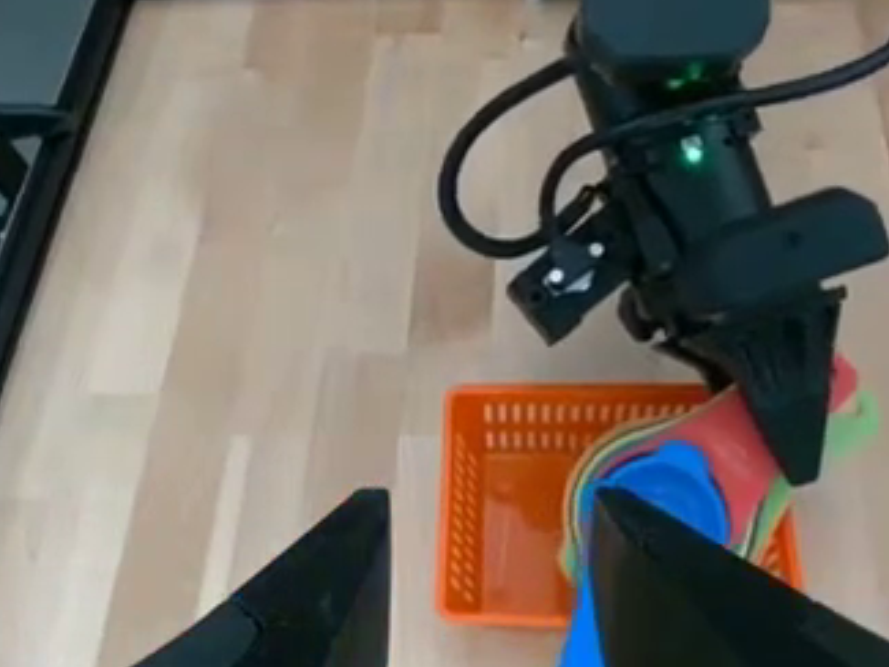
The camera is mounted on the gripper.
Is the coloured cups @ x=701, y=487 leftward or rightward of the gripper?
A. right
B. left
A
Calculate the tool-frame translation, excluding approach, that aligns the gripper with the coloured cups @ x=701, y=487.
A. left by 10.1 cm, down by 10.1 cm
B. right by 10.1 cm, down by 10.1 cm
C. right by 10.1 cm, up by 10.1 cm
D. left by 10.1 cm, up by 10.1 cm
B
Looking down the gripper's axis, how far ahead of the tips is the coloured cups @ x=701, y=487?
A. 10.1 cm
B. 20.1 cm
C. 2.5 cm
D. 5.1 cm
B
